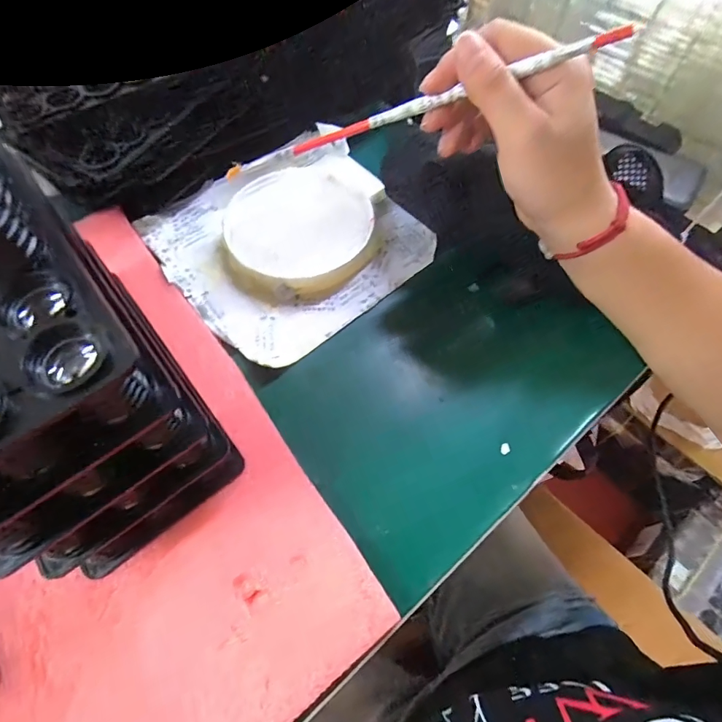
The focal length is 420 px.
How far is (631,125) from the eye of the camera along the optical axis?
0.337 metres

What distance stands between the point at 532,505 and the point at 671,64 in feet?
1.945

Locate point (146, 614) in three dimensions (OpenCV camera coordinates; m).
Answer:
(-0.113, 0.133, 0.220)

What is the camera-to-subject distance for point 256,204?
34.3cm

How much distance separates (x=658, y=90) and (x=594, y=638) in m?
0.525

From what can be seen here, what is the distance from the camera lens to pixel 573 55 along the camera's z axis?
0.197m

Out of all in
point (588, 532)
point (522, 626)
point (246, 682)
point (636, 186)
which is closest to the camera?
point (246, 682)

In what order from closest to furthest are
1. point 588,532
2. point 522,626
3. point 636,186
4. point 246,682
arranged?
point 246,682 < point 636,186 < point 522,626 < point 588,532

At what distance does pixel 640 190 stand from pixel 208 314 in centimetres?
32.9

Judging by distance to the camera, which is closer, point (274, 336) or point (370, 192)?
point (274, 336)

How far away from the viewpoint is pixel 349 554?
0.233 meters

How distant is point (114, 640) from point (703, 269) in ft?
1.298

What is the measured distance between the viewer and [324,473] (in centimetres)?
29.2

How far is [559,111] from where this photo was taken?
0.691 feet

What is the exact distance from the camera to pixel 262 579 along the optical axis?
0.746 ft

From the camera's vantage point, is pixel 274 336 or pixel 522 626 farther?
pixel 522 626

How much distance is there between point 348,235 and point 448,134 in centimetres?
10.7

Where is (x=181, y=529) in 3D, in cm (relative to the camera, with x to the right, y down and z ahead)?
(-10.4, 9.7, 24.1)

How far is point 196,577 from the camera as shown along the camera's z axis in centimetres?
22.8

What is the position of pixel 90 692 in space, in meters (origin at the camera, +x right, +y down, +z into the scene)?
(-0.132, 0.162, 0.204)

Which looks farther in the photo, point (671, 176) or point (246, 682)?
point (671, 176)

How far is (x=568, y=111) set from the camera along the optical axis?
0.685 ft

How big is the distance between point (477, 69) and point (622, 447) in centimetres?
76.6
